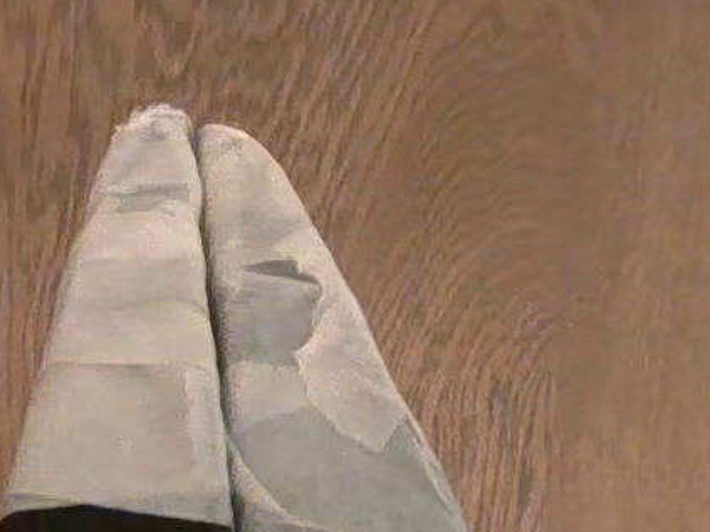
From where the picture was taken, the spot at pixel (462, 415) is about 62.5cm away.
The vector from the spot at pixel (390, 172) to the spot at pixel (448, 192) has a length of 3.4cm.
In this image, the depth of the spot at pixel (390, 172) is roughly 61.0cm.
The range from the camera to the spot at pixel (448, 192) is 62.0cm.
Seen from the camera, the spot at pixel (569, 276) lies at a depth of 64.1cm.
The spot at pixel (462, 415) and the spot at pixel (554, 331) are 6.9cm apart.
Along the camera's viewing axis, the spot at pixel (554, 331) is 63.9cm out.
